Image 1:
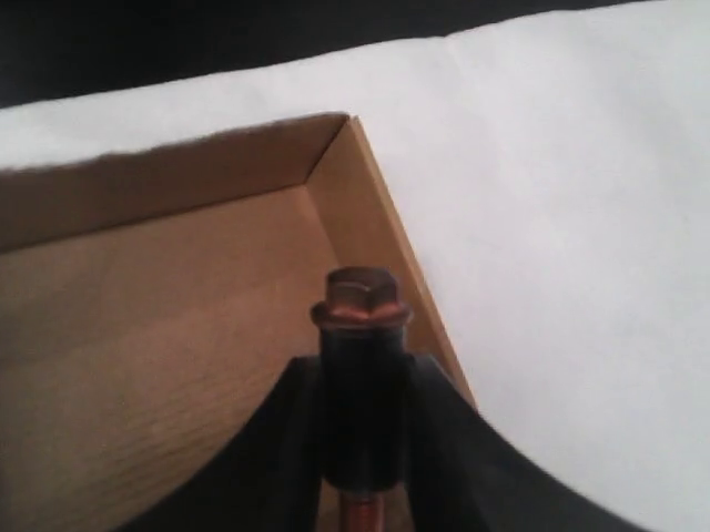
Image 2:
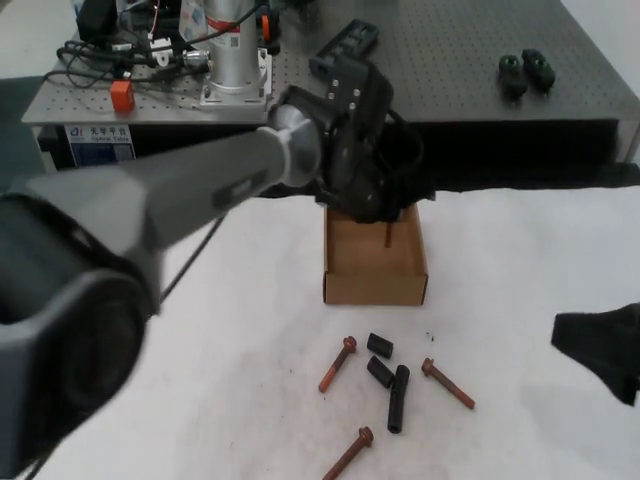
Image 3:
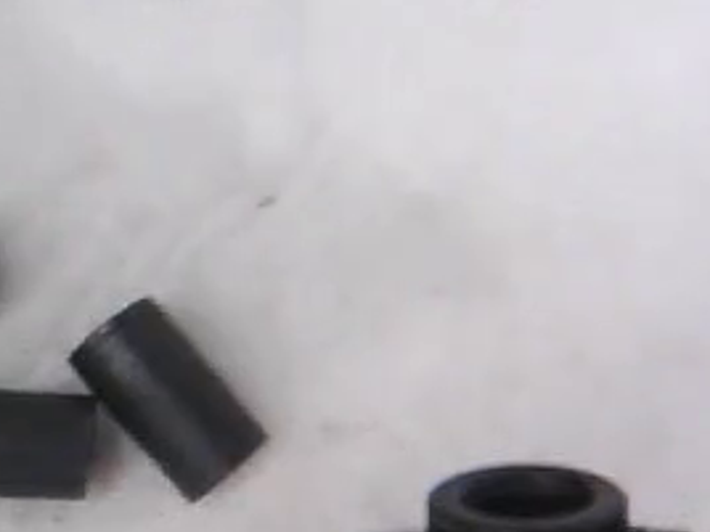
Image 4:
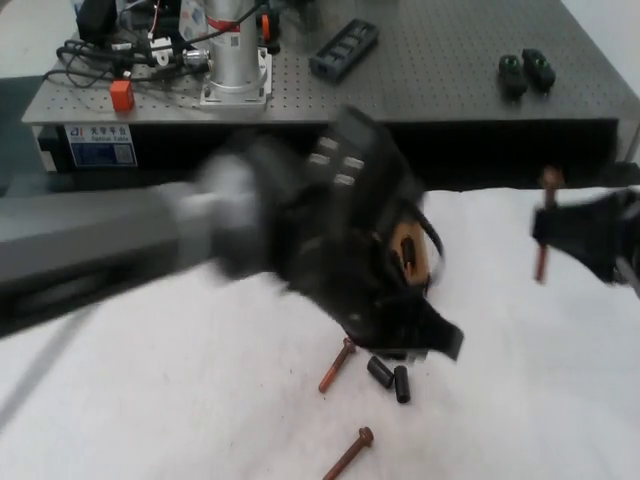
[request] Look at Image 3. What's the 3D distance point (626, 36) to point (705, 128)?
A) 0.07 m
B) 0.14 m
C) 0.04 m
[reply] C)
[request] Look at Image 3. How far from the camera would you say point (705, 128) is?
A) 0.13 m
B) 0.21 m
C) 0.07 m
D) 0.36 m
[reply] D)
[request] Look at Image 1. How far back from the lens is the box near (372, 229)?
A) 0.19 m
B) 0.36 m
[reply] A)
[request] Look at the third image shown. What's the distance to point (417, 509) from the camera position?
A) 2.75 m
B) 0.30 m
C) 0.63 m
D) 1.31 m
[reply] B)
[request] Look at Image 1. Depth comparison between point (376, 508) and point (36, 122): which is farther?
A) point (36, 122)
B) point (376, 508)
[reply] A)
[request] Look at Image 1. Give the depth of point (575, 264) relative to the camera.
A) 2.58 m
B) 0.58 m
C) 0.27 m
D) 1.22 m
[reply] C)
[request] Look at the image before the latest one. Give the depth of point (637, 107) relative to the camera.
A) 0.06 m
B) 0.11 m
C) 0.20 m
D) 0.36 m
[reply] D)
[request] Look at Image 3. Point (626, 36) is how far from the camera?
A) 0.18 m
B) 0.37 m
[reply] B)
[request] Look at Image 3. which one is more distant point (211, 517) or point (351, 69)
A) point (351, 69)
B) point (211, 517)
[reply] A)
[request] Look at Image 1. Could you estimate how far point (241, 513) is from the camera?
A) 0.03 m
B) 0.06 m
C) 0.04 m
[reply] B)
